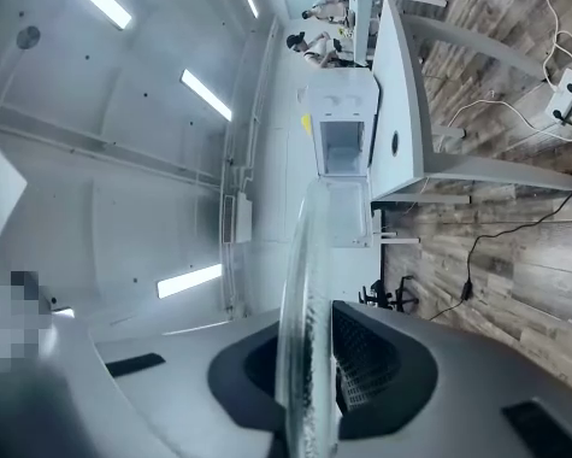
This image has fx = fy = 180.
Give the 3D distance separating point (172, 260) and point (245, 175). 207 cm.
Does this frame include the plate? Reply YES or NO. YES.
